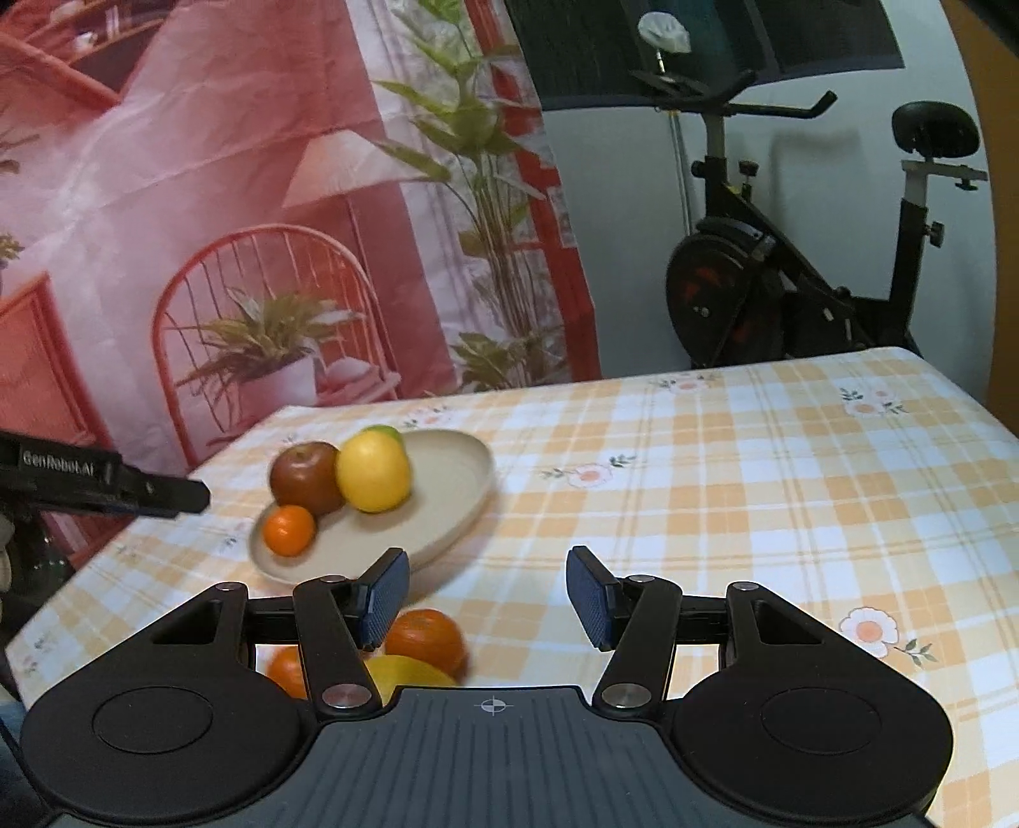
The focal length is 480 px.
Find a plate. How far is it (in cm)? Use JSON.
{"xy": [454, 467], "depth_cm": 37.3}
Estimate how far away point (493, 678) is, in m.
0.201
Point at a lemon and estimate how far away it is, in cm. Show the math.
Position in the image: (373, 463)
Opposite edges: (358, 433), (388, 509)
Apparent span = √((388 - 358)² + (509 - 433)²) = 82 px
Real span ≈ 6.1 cm
Depth = focal length × real span / apparent span = 480 × 6.1 / 82 = 35.7 cm
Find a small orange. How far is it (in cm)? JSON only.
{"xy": [288, 530], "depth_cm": 32.0}
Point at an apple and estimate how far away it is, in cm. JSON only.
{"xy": [302, 476], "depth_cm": 34.5}
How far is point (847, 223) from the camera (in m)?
0.909
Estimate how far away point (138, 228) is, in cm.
55.3
